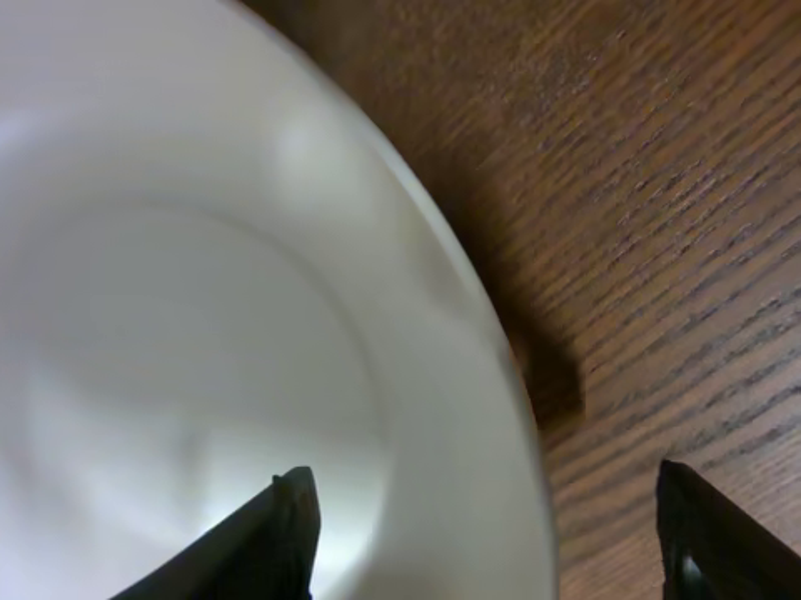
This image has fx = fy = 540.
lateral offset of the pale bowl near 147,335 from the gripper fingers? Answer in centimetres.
8.1 to the left
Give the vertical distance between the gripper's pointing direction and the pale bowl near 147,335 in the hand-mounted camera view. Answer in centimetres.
0.7 up
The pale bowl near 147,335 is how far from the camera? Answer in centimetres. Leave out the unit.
13.3
